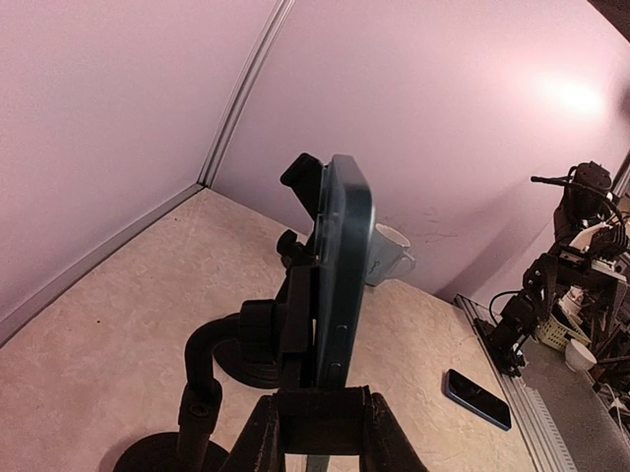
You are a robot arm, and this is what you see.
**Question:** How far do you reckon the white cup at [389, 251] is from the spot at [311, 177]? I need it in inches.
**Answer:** 16 inches

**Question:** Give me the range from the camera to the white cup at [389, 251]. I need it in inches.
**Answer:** 26 inches

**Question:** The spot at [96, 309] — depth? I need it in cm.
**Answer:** 33 centimetres

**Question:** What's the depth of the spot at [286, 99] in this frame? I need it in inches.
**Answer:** 30 inches

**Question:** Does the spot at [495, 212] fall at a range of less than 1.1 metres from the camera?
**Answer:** yes

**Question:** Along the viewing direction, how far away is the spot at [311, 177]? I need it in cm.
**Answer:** 30 centimetres

